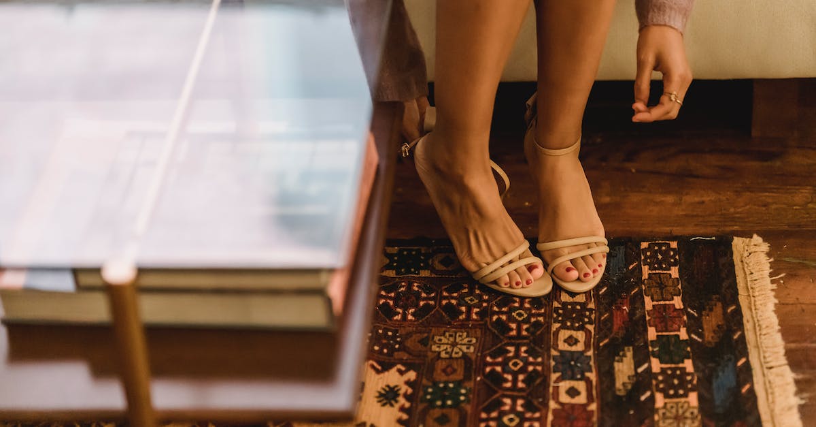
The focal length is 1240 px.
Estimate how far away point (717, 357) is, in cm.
117.9
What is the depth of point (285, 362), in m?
0.936
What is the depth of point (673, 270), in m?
1.278
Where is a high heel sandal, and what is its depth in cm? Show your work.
Pixel: (564, 242)
Edge pixels: (534, 93), (584, 291)
Apparent size = √((584 - 534)² + (291 - 93)²) = 204 px
True size ≈ 21.0 cm
Distance from the camera = focal length · true size / apparent size = 1240 · 21.0 / 204 = 127.6 cm
